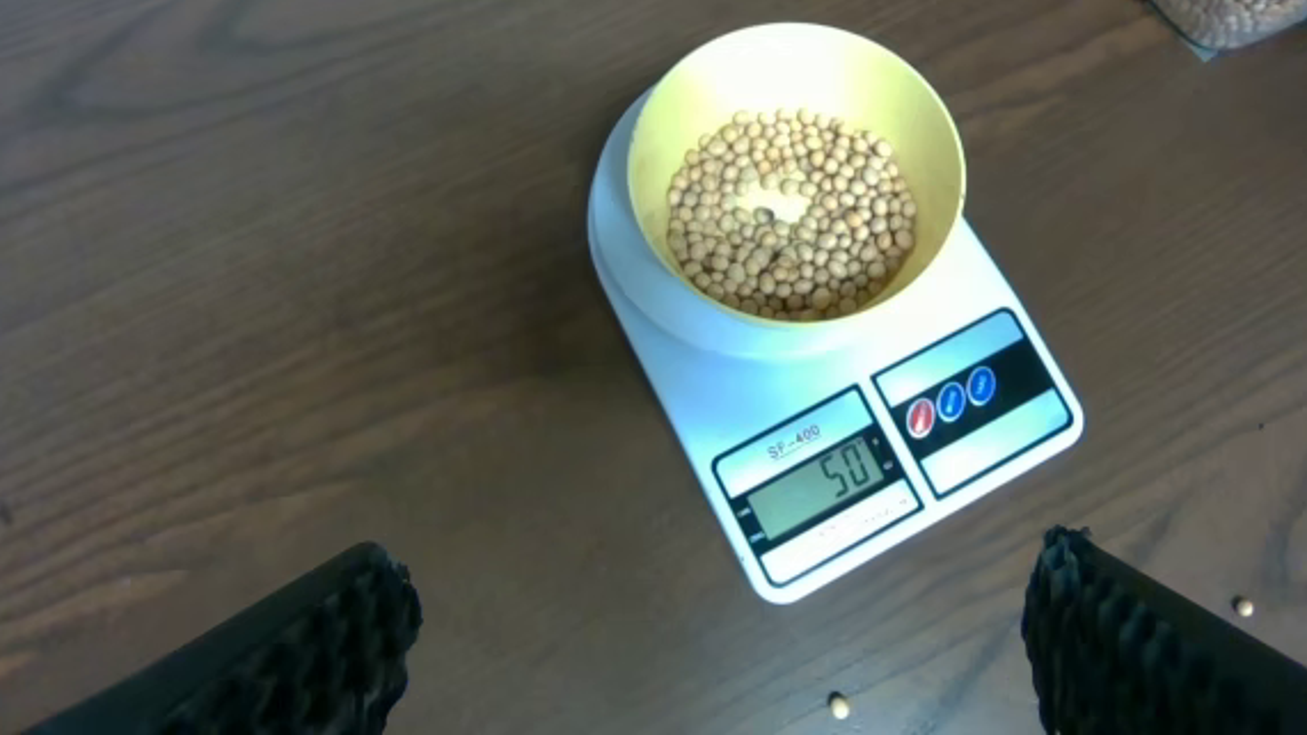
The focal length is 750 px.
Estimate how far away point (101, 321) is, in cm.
33.3
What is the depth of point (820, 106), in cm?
30.6
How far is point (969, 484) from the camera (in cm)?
29.4
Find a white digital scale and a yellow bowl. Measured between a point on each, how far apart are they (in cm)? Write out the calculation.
White digital scale: pixel (857, 433), depth ≈ 29.6 cm
Yellow bowl: pixel (795, 67), depth ≈ 29.3 cm
Gap across the image ≈ 14.7 cm
Depth gap = 29.6 − 29.3 = 0.3 cm
Distance = √(gap across the image² + depth gap²) = √(14.7² + 0.3²) = 14.7 cm
